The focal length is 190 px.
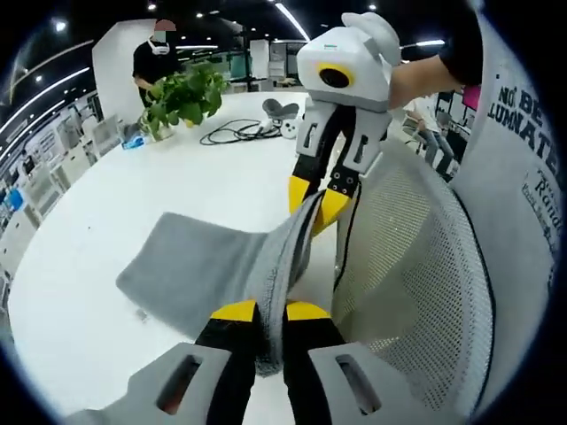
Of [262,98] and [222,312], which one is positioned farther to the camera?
[262,98]

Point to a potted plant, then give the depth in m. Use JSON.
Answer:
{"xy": [182, 96], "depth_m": 0.501}

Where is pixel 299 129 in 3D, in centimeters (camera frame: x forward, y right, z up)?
(17.4, 2.1, 8.6)

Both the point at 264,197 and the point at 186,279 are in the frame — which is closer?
the point at 186,279

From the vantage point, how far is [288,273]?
11.1 centimetres

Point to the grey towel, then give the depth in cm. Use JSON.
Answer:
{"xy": [199, 266], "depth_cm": 26.6}

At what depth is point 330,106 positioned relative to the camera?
0.16m

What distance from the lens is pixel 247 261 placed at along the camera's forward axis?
0.903 ft

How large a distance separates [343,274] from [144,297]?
0.31m

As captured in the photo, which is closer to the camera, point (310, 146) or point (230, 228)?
point (310, 146)

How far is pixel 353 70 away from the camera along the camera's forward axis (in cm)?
9.4

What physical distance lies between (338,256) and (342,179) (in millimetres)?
166

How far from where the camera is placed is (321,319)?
8.1cm

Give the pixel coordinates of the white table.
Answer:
(106,204)

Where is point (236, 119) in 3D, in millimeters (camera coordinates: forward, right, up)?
(796, -201, 458)

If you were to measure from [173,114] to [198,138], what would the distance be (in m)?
0.15

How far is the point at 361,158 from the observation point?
0.15 meters

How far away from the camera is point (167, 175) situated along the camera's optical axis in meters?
0.46

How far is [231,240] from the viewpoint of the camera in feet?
1.00

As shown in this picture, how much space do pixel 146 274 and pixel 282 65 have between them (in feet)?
21.42
